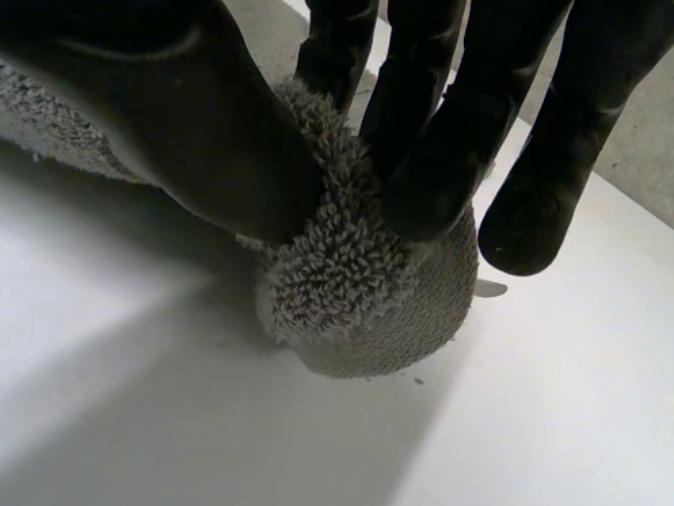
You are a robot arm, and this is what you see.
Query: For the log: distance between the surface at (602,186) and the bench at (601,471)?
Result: 43.0cm.
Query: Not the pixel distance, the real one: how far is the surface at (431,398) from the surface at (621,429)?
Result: 10.9cm.
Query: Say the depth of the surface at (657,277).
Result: 44.6cm.
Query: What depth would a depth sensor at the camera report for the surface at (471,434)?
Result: 21.1cm.
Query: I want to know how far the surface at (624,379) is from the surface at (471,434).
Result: 13.1cm.
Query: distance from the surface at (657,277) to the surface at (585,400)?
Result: 24.7cm.
